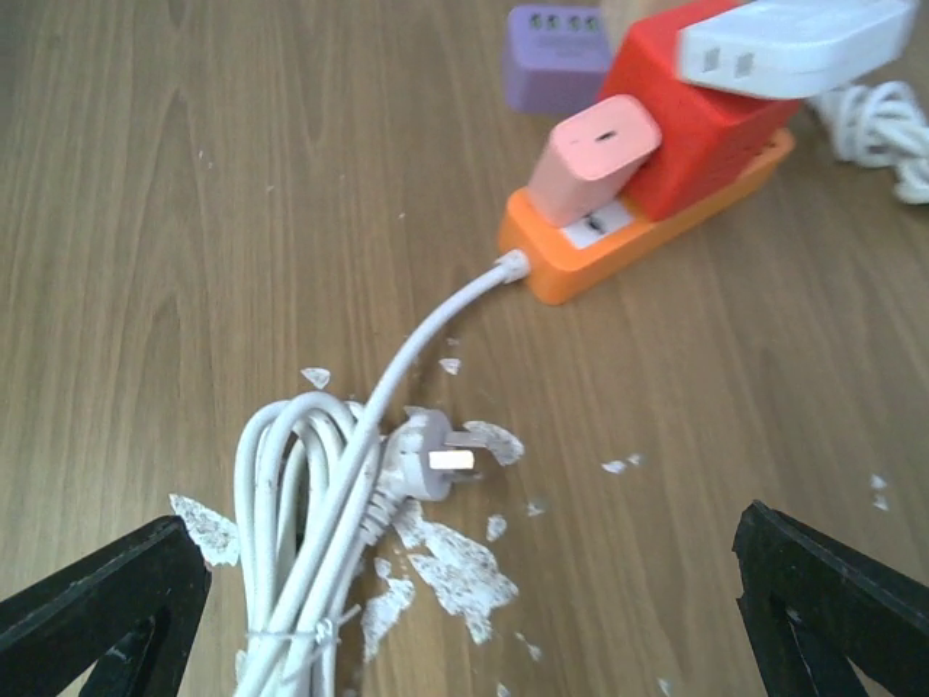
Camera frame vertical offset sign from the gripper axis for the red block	Up.
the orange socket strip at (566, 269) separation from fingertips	16.8 centimeters.
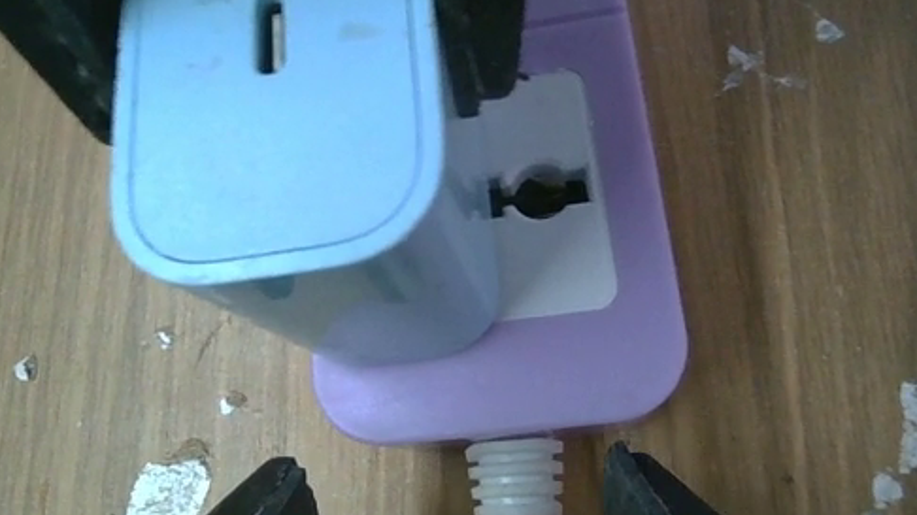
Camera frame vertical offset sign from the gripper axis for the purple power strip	Up.
